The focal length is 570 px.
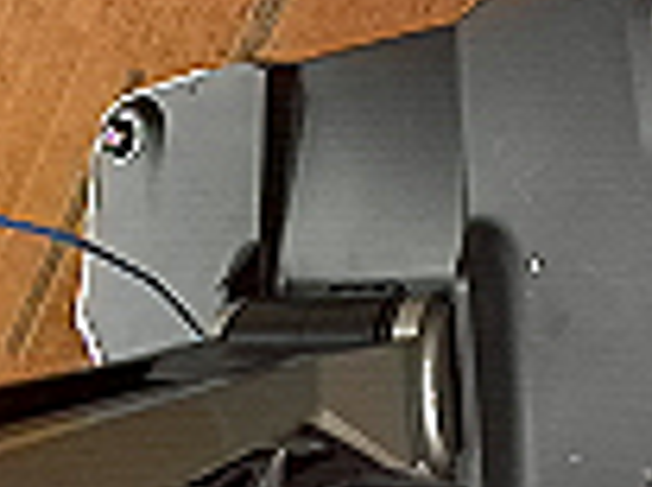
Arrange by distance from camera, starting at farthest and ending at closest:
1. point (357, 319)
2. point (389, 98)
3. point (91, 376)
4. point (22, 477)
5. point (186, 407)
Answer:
1. point (389, 98)
2. point (357, 319)
3. point (91, 376)
4. point (186, 407)
5. point (22, 477)

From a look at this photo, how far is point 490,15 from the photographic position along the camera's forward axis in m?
0.438

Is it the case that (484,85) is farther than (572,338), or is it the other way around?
(484,85)

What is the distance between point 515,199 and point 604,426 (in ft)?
0.539

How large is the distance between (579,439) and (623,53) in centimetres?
26.7

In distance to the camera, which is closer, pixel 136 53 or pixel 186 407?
pixel 186 407

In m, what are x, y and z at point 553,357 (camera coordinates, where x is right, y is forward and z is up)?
(0.155, 0.378, -0.077)

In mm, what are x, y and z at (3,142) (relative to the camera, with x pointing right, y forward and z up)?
(-608, 1136, 193)

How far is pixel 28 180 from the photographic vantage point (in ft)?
3.637

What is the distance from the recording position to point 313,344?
0.359m

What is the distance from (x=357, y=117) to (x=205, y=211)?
0.169 m

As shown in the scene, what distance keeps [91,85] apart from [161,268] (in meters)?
0.617

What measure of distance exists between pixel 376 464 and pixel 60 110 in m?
0.980

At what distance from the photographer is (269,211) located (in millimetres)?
530

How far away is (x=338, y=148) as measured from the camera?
1.747 ft

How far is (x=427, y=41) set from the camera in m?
0.510

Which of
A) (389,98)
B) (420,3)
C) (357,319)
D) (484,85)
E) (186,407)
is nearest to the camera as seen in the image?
(186,407)

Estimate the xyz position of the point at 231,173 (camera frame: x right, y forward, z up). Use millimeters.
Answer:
(-88, 545, 65)

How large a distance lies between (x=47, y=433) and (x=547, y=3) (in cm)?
42.1

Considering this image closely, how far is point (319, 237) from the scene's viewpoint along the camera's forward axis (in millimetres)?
519

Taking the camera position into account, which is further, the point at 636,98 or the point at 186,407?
the point at 636,98

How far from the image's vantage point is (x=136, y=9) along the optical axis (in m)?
0.989

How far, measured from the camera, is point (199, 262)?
0.546 metres
